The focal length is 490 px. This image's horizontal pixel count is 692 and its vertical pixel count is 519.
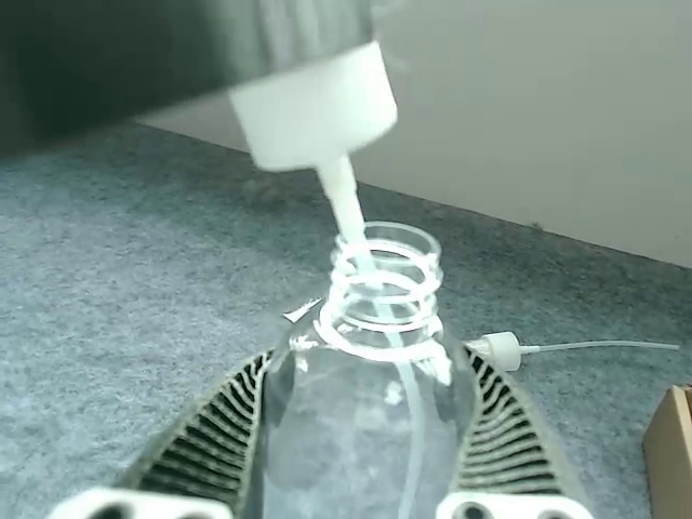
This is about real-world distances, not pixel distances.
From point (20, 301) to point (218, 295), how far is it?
0.120m

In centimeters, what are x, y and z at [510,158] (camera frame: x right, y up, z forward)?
(13.4, 9.0, 43.0)

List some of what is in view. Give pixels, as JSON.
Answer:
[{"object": "clear bottle", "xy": [373, 421]}]

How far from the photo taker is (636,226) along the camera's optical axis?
419mm

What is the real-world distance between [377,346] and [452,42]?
1.234ft

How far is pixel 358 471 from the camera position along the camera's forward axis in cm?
9.0

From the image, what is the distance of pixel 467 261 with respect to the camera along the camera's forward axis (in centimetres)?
39.4

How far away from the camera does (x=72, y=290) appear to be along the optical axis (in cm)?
31.9

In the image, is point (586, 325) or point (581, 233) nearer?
point (586, 325)

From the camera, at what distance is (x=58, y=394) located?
9.95 inches

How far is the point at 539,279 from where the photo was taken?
381mm

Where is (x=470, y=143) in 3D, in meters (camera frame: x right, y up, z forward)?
(0.101, 0.105, 0.437)

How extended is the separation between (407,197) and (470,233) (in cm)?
7.9

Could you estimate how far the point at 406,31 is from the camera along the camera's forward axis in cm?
41.2

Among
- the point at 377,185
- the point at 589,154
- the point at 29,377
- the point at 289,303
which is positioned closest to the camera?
the point at 29,377

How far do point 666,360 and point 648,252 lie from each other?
5.48 inches

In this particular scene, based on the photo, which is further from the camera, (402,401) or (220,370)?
(220,370)

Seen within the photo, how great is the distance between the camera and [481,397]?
92mm
